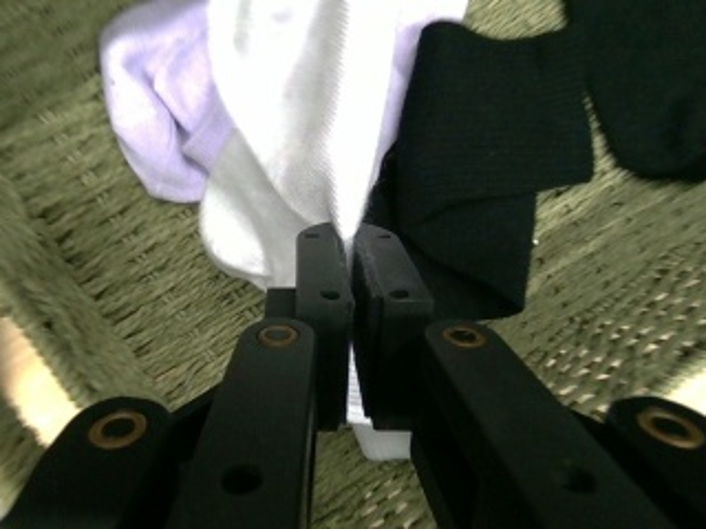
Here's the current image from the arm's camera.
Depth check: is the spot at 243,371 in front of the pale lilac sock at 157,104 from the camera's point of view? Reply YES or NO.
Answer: YES
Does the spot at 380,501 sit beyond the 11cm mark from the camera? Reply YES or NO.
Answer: YES
